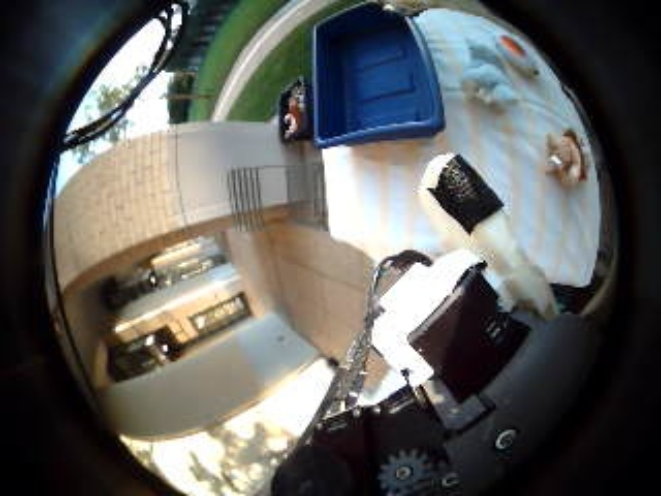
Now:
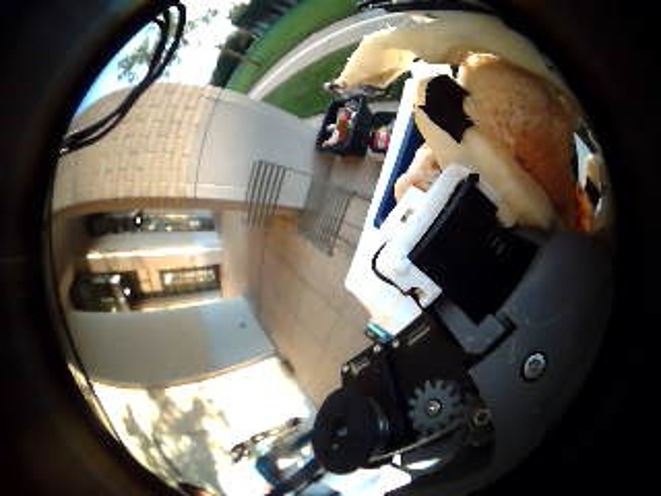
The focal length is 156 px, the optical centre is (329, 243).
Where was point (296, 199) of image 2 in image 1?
[279, 195]
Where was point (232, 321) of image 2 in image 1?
[269, 338]
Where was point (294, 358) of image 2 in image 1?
[338, 353]
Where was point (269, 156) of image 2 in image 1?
[239, 163]
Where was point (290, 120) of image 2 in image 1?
[250, 127]
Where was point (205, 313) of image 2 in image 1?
[242, 339]
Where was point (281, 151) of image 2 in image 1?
[251, 157]
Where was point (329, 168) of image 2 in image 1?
[301, 155]
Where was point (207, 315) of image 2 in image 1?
[245, 341]
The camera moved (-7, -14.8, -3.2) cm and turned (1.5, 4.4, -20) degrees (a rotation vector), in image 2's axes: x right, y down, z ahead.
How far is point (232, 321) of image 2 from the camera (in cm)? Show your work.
Match in image 1: (269, 338)
Lens distortion: too large to triangulate
Depth ~ 307.7 cm
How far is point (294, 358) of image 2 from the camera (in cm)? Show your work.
Match in image 1: (338, 353)
Lens distortion: too large to triangulate
Depth ~ 222.5 cm
